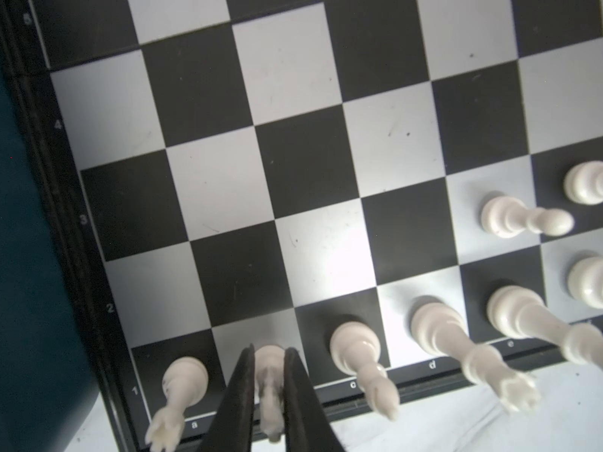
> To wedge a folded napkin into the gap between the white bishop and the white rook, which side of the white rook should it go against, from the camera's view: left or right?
Right.
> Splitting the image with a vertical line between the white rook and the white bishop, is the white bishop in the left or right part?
Right.
